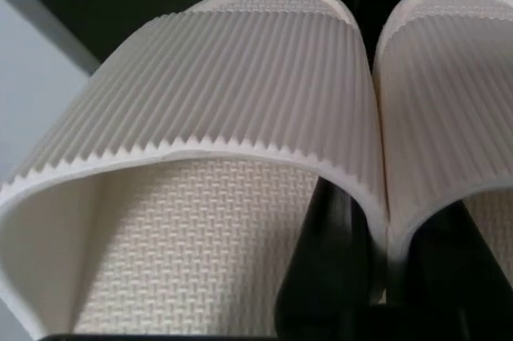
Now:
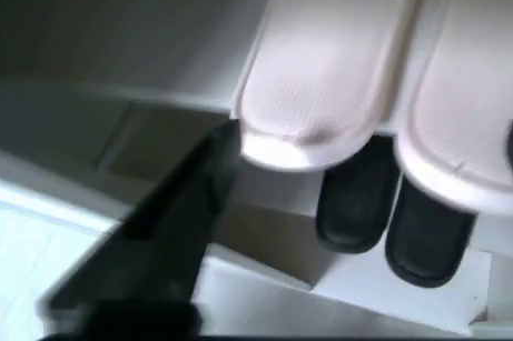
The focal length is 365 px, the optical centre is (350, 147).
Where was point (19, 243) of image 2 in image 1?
out of view
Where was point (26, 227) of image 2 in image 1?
out of view
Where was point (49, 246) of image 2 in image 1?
out of view
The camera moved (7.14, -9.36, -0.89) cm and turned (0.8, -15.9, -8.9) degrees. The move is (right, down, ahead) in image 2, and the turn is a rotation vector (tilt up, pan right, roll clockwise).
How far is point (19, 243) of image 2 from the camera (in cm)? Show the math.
In image 1: out of view, so can't triangulate
Depth by eye ≈ 97.8 cm
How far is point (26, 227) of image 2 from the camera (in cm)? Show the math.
In image 1: out of view, so can't triangulate
Depth by eye ≈ 99.6 cm
